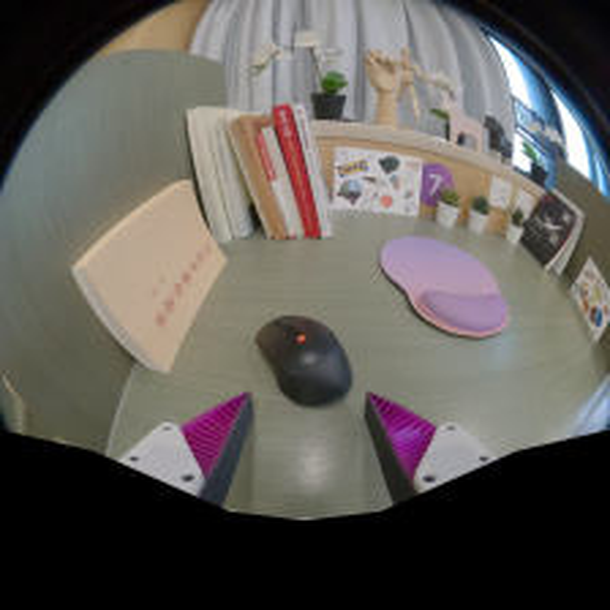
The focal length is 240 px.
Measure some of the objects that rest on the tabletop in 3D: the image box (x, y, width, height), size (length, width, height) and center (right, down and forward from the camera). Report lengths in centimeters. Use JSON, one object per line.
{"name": "black computer mouse", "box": [256, 316, 95, 90], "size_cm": [9.5, 5.9, 4.0], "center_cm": [-0.2, 5.0, 21.7]}

